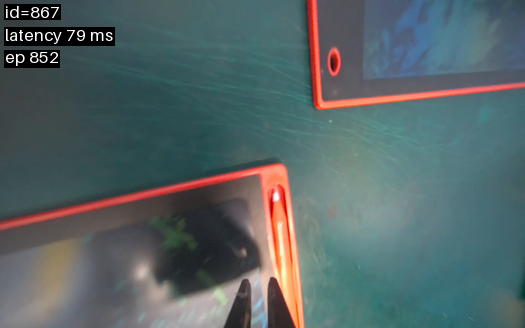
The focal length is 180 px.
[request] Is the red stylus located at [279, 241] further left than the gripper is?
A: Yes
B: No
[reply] B: No
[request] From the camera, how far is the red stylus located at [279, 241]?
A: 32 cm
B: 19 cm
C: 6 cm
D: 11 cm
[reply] D: 11 cm
